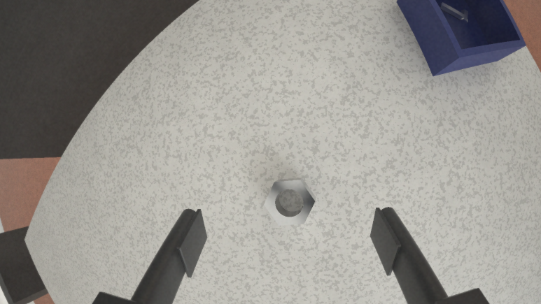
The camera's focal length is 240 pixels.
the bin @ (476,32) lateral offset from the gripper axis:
21.3 cm right
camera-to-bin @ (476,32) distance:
18.6 cm
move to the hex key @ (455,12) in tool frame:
18.1 cm right, 15.4 cm up and 13.4 cm forward
